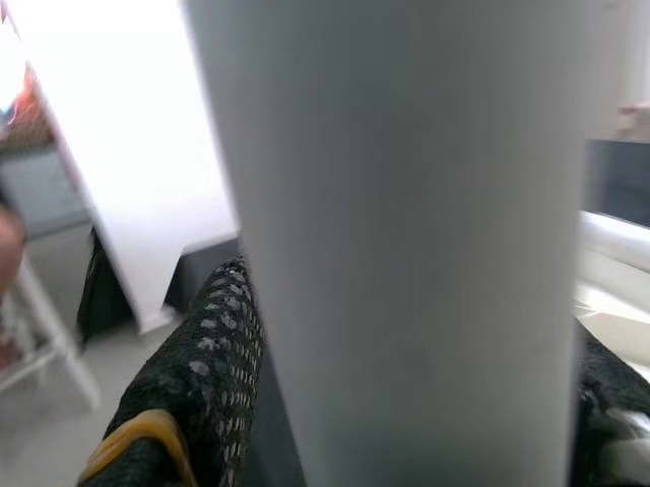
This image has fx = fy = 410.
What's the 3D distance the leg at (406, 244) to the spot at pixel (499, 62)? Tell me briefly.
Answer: approx 23 millimeters
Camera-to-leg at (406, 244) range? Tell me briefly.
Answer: Looks like 52 millimeters.
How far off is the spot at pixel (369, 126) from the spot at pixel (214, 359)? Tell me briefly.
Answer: They're about 41 millimeters apart.
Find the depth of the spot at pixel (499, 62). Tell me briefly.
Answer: About 45 millimeters.
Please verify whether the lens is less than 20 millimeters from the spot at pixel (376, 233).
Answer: nope
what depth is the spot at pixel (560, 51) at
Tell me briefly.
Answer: The depth is 47 millimeters.
